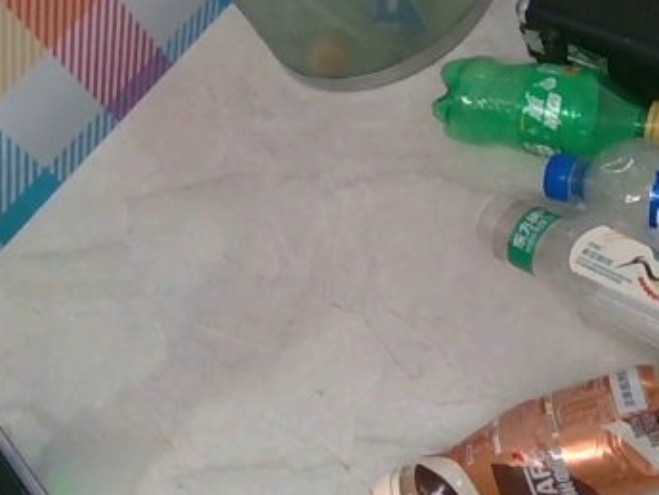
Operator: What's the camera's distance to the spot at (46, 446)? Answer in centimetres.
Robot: 56.7
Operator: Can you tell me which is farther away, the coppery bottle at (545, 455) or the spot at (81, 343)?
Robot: spot at (81, 343)
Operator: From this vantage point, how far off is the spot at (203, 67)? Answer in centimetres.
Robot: 73.1
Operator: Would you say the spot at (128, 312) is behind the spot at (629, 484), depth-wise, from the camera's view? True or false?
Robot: True.
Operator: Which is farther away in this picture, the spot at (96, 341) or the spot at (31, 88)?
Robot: spot at (31, 88)
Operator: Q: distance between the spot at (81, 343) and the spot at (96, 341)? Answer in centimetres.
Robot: 1.6
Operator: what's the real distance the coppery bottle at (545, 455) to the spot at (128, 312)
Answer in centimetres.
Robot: 35.9
